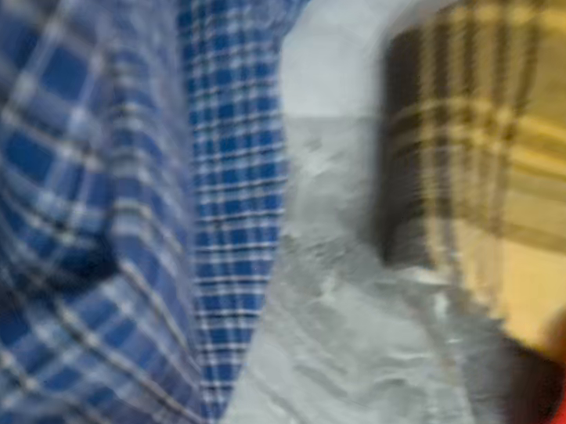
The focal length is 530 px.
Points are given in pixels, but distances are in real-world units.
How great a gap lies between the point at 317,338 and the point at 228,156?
5.7 centimetres

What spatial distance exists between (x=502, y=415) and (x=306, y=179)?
85 millimetres

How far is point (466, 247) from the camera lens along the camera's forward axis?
0.506 feet

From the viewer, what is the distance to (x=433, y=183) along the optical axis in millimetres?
157

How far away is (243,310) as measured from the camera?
126mm

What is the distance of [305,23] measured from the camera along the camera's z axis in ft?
0.563

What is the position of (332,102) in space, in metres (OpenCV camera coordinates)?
(0.011, -0.029, 0.171)

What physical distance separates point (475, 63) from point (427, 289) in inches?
2.28

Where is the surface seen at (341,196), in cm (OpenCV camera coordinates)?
(1.4, -0.3, 16.6)

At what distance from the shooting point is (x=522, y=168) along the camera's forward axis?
177mm

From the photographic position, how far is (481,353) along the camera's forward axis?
176 mm

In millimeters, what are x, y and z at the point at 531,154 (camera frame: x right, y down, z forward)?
(63, -13, 179)

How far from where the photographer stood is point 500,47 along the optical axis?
17.5 cm

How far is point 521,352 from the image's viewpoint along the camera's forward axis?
0.598 ft

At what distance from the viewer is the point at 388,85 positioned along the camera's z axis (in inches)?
7.05

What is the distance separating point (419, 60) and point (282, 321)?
79 millimetres
